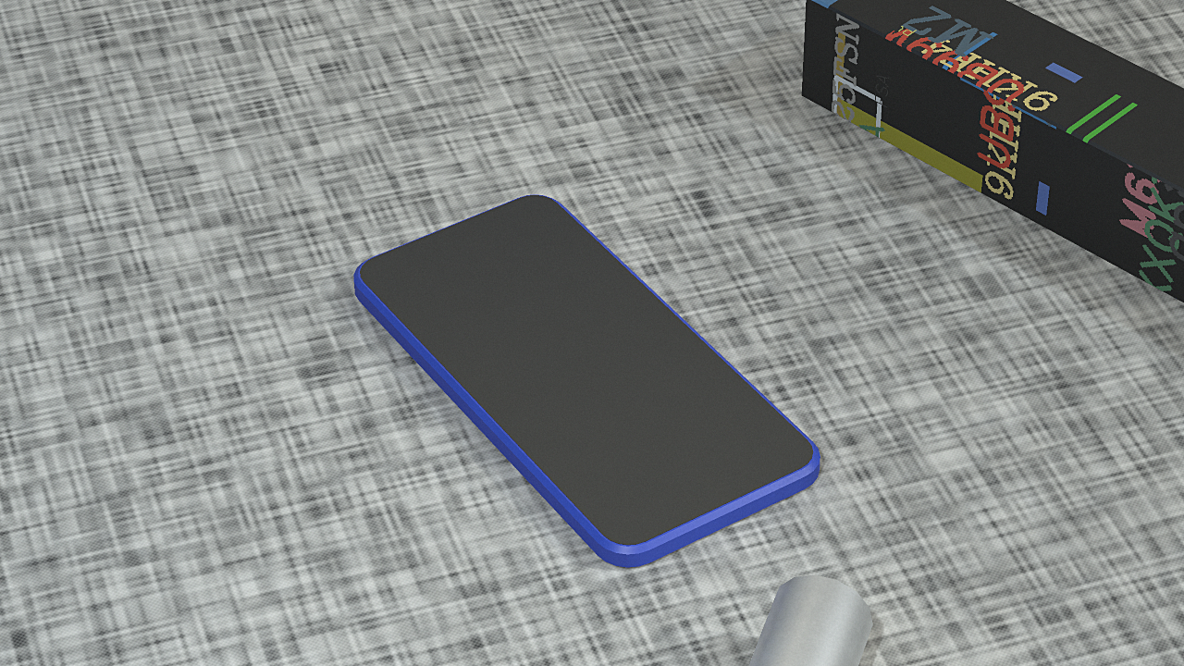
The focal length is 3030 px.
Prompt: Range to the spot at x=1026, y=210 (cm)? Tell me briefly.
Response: 94.2 centimeters or so.

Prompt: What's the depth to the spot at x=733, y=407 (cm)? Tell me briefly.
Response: Approximately 86.6 centimeters.

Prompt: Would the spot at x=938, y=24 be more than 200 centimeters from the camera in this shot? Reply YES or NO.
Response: NO

